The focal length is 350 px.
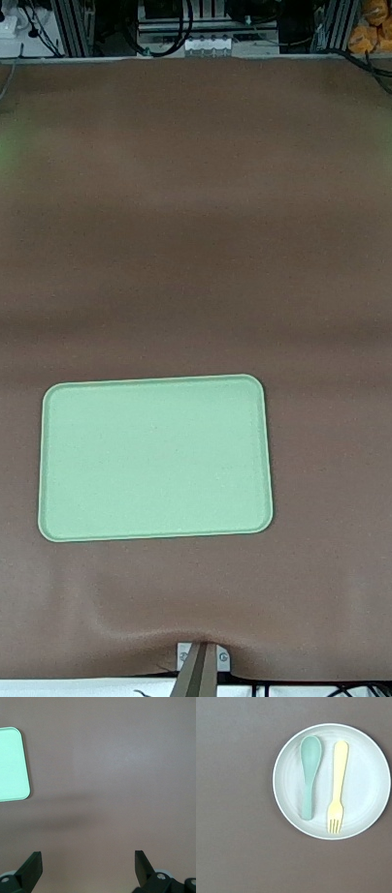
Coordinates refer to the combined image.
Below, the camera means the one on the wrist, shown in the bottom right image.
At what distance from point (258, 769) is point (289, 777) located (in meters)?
0.055

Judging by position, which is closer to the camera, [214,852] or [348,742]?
[348,742]

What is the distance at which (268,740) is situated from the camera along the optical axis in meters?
0.607

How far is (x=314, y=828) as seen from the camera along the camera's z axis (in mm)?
617

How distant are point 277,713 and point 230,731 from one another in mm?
83

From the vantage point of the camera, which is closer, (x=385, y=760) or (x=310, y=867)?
(x=385, y=760)

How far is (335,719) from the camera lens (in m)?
0.583

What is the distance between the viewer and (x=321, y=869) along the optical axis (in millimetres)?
632

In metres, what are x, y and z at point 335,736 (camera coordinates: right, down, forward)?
(0.070, -0.097, 0.585)

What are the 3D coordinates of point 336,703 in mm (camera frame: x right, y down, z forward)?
(70, -150, 578)

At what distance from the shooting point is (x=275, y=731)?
602mm

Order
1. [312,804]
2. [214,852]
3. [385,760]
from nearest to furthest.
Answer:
1. [385,760]
2. [312,804]
3. [214,852]

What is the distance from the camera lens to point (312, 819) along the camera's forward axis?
61.7 cm

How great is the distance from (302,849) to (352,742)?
20.8cm

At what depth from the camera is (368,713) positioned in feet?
1.876

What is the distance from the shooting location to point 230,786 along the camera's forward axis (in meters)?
0.631

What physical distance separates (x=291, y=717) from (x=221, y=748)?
0.421 ft
